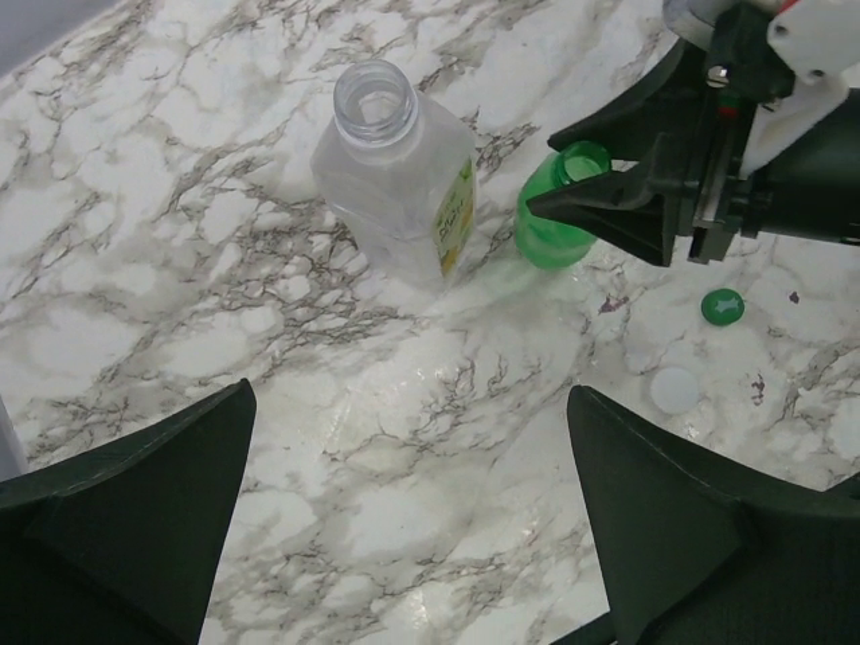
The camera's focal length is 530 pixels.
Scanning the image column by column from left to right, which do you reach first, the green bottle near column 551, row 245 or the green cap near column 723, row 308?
the green bottle
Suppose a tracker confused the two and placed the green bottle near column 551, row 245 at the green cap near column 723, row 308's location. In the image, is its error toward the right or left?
right
